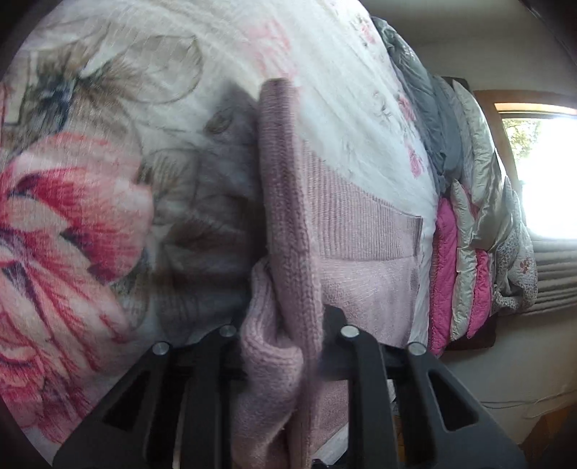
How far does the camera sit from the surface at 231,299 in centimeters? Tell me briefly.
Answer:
9.3 cm or so.
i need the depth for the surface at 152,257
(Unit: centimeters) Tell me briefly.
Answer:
Looks like 6.3 cm.
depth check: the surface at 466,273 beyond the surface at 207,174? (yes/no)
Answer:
yes
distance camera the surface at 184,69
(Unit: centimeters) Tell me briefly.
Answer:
That's 6.2 cm.
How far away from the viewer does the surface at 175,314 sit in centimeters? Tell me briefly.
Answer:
The surface at 175,314 sits about 7.0 cm away.
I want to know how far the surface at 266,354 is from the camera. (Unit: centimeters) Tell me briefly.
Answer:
It's 6.5 cm away.
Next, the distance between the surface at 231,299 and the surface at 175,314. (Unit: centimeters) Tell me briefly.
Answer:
About 2.8 cm.
